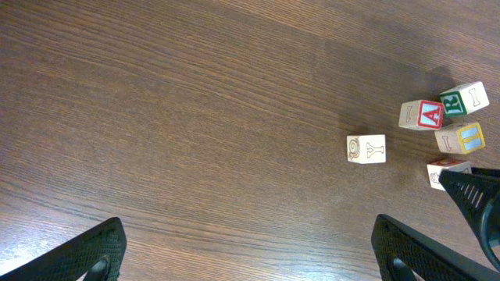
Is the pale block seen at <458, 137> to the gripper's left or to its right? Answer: right
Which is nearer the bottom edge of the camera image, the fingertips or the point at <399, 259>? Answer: the point at <399, 259>
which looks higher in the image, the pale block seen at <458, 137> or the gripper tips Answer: the pale block seen at <458, 137>
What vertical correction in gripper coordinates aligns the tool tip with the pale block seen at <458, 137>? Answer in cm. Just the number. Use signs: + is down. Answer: 5.0
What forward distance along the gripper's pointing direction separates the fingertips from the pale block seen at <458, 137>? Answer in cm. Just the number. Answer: 18.7
